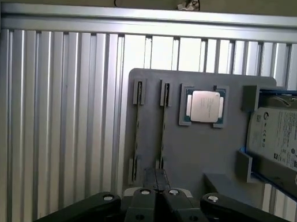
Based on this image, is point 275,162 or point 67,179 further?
point 67,179

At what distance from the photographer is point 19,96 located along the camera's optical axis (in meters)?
0.32

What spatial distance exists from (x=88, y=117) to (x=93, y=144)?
41mm

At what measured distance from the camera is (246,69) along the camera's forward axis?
333mm

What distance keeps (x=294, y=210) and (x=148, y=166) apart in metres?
0.23

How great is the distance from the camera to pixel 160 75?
32.1 cm

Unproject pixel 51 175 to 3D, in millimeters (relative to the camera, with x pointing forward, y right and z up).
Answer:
(332, -146, -97)

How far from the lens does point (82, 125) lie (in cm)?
33.0

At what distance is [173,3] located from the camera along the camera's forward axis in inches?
45.55

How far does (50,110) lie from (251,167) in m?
0.29

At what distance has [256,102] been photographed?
0.29 m

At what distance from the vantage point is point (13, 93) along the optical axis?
1.062 feet

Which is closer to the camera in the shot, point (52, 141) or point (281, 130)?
point (281, 130)

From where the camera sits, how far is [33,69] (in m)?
0.32

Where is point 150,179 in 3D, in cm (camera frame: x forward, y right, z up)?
(13.5, 0.1, -4.0)

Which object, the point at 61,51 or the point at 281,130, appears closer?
the point at 281,130

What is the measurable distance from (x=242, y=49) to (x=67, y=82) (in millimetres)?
256
